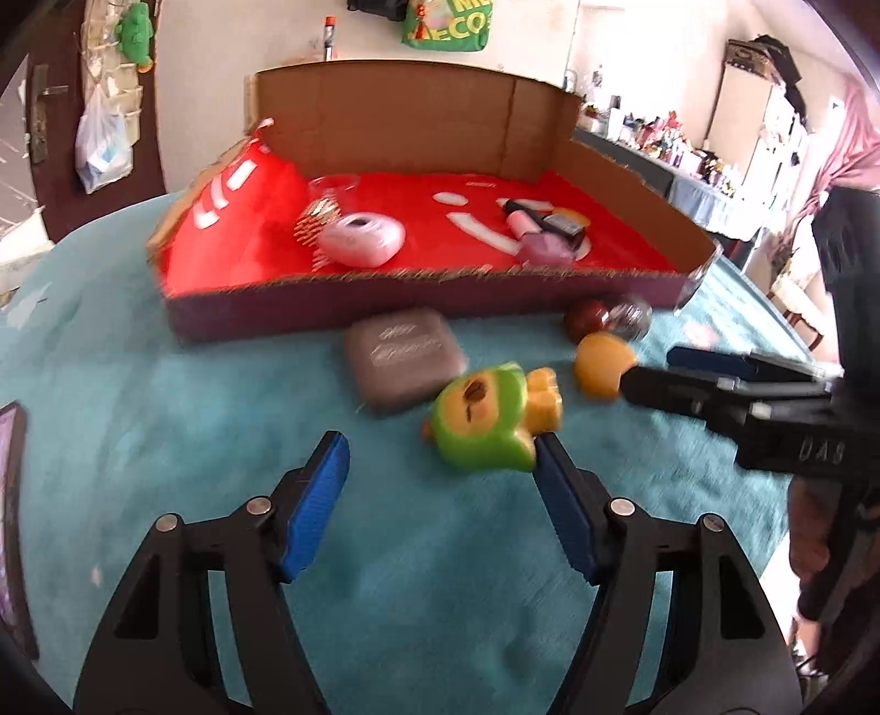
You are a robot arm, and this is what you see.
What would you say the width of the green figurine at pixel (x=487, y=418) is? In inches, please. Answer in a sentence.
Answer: A grasp on the green figurine at pixel (x=487, y=418) requires a jaw opening of about 1.7 in.
